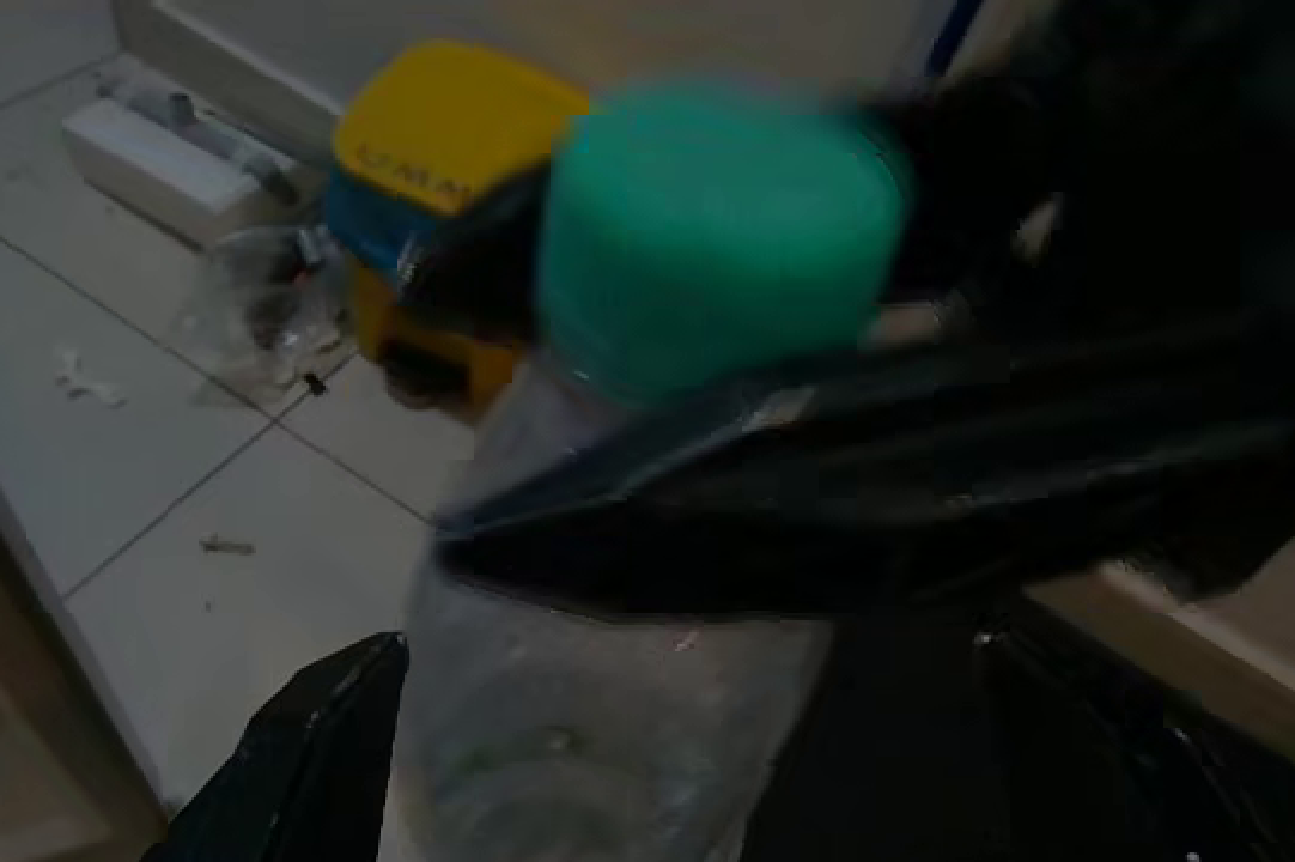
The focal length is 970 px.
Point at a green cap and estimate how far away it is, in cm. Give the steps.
Location: (726, 221)
Edges: (544, 223), (884, 278)
Apparent size = √((884 - 544)² + (278 - 223)²) = 344 px
True size ≈ 2.9 cm
Depth = focal length × true size / apparent size = 970 × 2.9 / 344 = 8.2 cm
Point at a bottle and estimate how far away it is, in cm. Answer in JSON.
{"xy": [582, 760], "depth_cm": 12.9}
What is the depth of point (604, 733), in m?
0.125
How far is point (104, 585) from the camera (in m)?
0.906
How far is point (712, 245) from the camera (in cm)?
7.5
